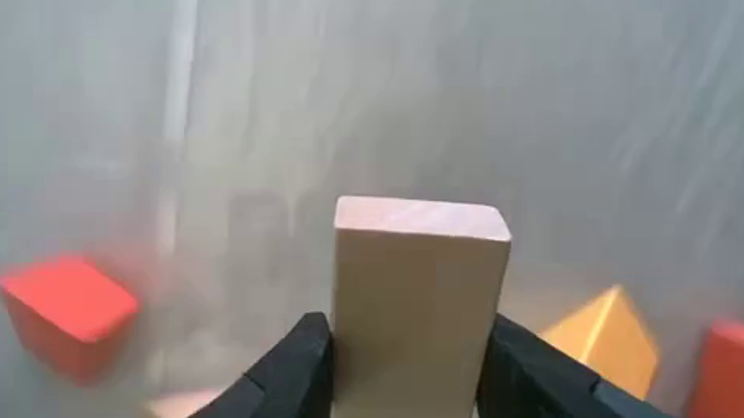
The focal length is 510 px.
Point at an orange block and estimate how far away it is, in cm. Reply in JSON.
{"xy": [71, 308], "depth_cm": 15.7}
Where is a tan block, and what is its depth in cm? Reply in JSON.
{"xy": [420, 250], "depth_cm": 8.3}
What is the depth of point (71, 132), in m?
0.167
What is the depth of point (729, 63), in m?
0.157
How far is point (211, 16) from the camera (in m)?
0.159
